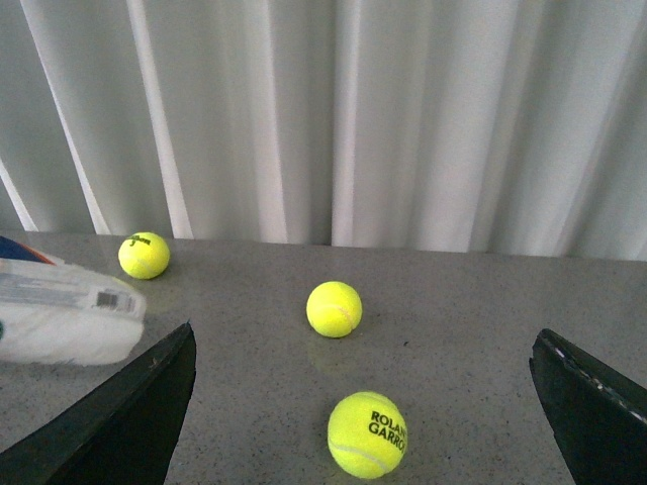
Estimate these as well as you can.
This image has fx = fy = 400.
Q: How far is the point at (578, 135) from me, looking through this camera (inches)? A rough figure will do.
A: 22 in
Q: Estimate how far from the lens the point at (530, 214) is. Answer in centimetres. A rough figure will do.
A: 66 cm
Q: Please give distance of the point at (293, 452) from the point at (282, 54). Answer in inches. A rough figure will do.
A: 19 in
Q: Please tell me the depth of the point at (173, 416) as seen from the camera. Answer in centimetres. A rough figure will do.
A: 9 cm
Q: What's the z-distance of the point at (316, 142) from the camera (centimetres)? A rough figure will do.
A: 63 cm
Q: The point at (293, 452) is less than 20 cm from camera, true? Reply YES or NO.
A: NO
